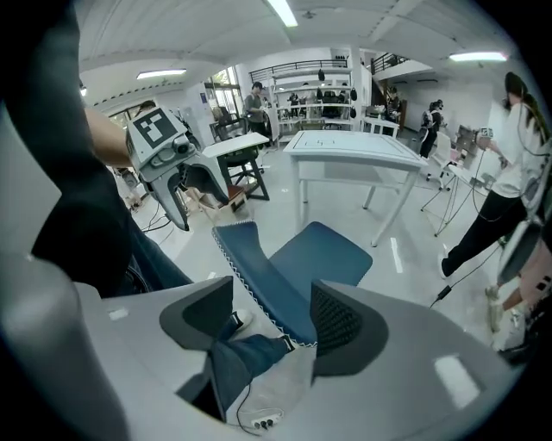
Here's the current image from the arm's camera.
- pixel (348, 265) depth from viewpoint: 51.1 cm
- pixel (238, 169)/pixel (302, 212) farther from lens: pixel (238, 169)
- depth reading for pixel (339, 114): 283.0 cm
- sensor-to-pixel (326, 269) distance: 52.2 cm
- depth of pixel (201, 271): 105.5 cm
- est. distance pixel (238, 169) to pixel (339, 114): 316.6 cm
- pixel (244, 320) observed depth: 71.7 cm
